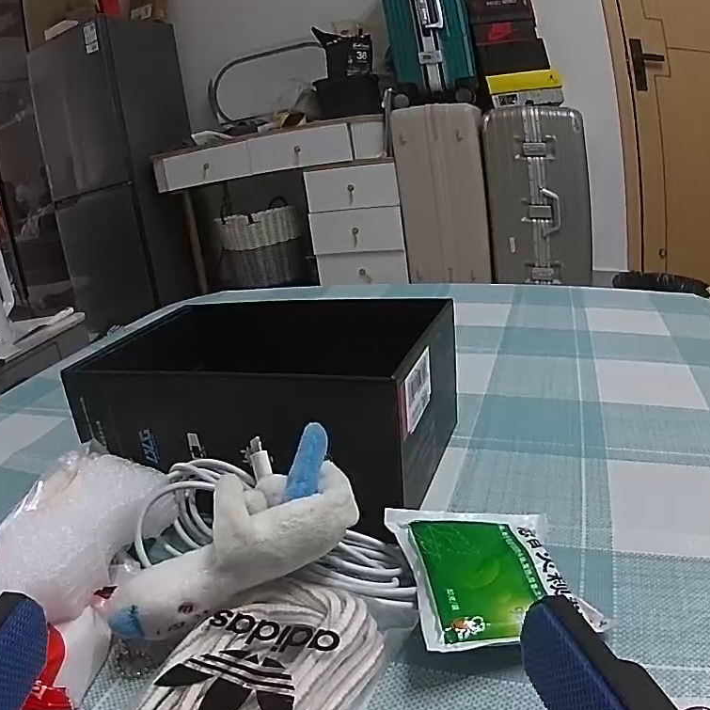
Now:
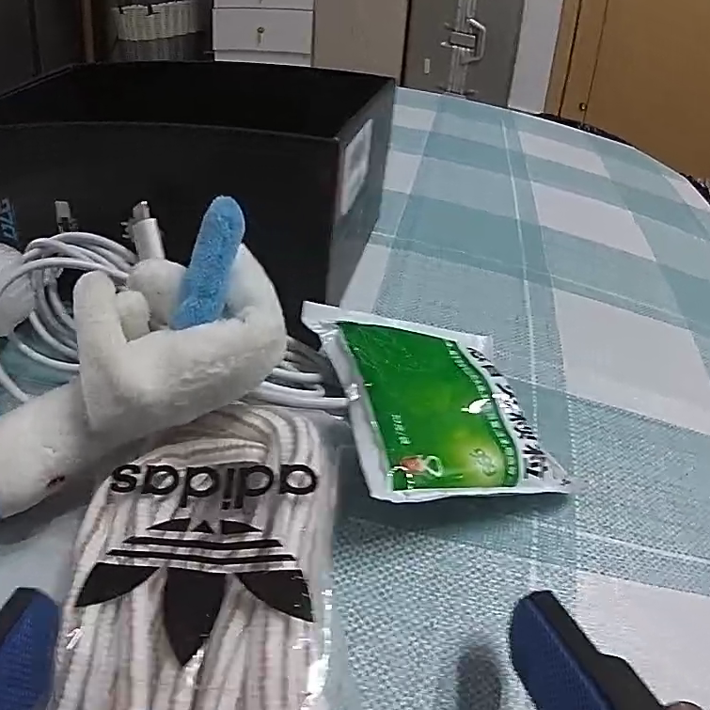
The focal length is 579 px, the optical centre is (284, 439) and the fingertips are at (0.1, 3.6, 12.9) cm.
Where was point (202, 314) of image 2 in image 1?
[299, 492]
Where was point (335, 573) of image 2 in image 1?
[404, 708]
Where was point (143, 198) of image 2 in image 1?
[256, 435]
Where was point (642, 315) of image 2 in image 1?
[690, 465]
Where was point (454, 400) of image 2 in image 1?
[501, 571]
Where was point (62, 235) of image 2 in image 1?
[196, 461]
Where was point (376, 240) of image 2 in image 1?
[455, 443]
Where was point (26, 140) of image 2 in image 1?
[156, 384]
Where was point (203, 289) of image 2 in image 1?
[299, 477]
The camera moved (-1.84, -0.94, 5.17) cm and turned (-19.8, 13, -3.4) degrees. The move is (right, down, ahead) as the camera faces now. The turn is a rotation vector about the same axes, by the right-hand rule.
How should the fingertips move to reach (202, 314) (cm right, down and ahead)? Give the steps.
In image 1: (299, 492)
Lens distortion: small
Corrected for the turn = (299, 492) rotated by (19.8, -13, 3.4) degrees = (166, 283)
Disparity in x = 166 − 202 = -36 px
Pixels from centre = 166 − 284 = -118 px
Depth = (focal length × move right − pixels from centre × move ahead) ÷ disparity = (579 × (-1.84) − (-118) × 5.17) ÷ (-36) = (-1065.36 − (-610.06)) ÷ (-36) = -455.3 ÷ (-36) = 12.6 cm
Right of the camera = (x − centre x) × depth ÷ focal length = (202 − 284) × 12.6 ÷ 579 = -1.8 cm
Down from the camera = (y − centre y) × depth ÷ focal length = (314 − 439) × 12.6 ÷ 579 = -2.7 cm
Offset = (right, down, depth) − fingertips = (-1.8, -2.7, 12.6) − (0.1, 3.6, 12.9) = (-1.9, -6.3, -0.3) cm
Between the fingers? no
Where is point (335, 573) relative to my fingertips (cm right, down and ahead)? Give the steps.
In image 1: (404, 708)
Lens distortion: too large to triangulate
Estimated depth ≈ 14.7 cm
Right of the camera = (x − centre x) × depth ÷ focal length = (335 − 284) × 14.7 ÷ 579 = 1.3 cm
Down from the camera = (y − centre y) × depth ÷ focal length = (573 − 439) × 14.7 ÷ 579 = 3.4 cm
Offset = (right, down, depth) − fingertips = (1.3, 3.4, 14.7) − (0.1, 3.6, 12.9) = (1.2, -0.2, 1.8) cm
Between the fingers? no
